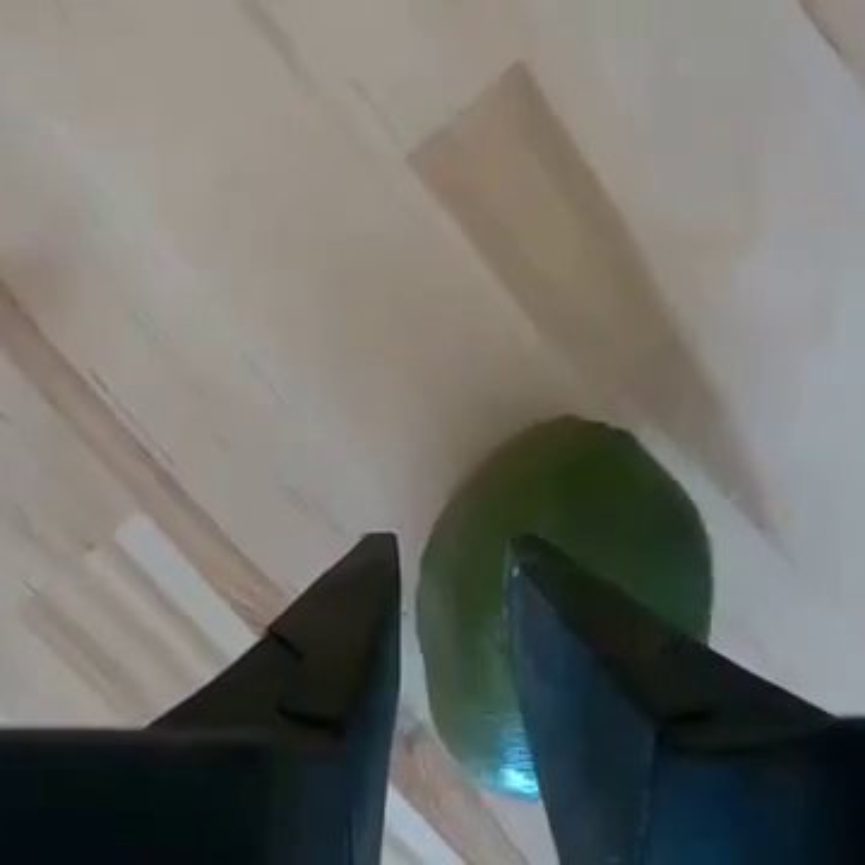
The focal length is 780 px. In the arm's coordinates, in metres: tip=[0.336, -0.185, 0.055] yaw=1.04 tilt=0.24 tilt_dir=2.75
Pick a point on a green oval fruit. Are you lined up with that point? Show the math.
Green oval fruit: pixel (573, 488)
Going straight down, the gripper lands at: (451, 521)
Error right in the picture ≈ 0.022 m
Error up in the picture ≈ 0.007 m
Picture right, in the arm's axes = (cos(yaw), sin(yaw)) = (cos(1.04), sin(1.04)) = (0.506, 0.862)
Picture up, in the arm's axes = (-sin(yaw), cos(yaw)) = (-0.862, 0.506)
Move = error right × picture right + error up × picture up = 0.022 × (0.506, 0.862) + 0.007 × (-0.862, 0.506) = (0.005, 0.023) m
Target = tip + move = (0.336, -0.185) + (0.005, 0.023) = (0.341, -0.162) m
Distance to move = √(0.005² + 0.023²) = 0.024 m
Lined up (within 0.02 m)? 0.024 ≥ 0.02, so no
